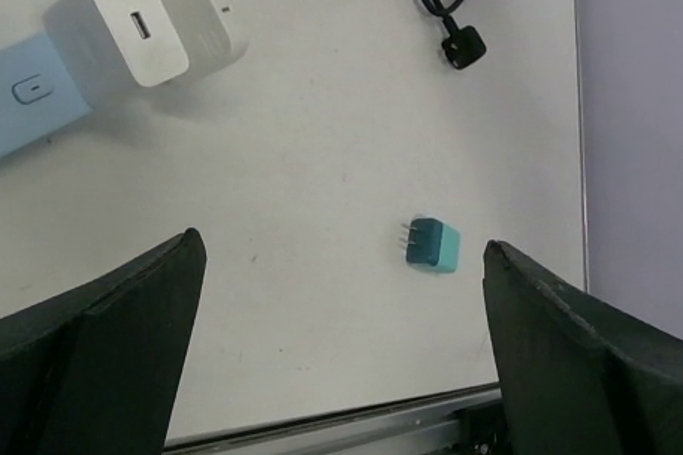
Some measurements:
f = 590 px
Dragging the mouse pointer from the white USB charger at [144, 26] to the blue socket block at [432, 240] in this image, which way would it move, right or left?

Right.

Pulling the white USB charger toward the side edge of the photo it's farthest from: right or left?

Right.

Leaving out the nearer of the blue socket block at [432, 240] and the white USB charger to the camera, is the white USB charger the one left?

No.

